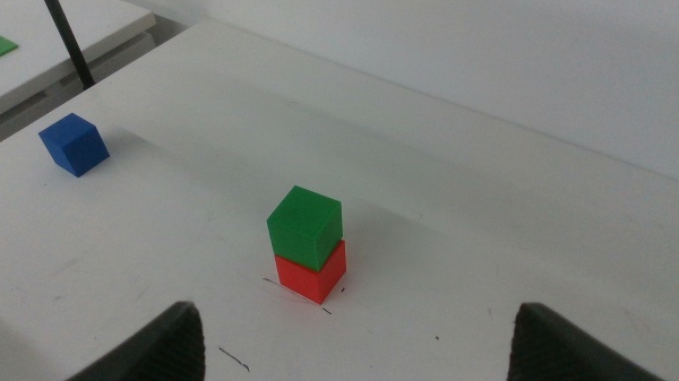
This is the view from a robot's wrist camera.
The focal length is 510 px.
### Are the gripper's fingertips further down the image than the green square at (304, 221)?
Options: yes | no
yes

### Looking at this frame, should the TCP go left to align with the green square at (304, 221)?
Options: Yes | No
Yes

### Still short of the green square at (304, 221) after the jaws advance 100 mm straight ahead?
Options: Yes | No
Yes

